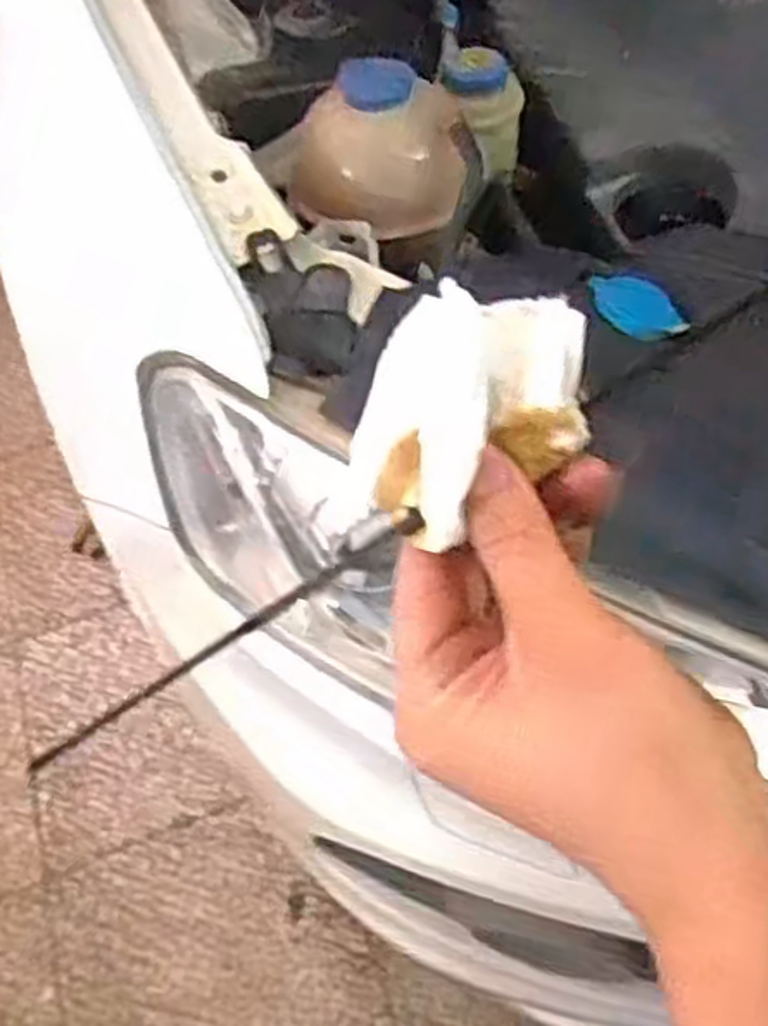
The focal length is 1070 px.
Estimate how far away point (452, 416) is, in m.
0.271
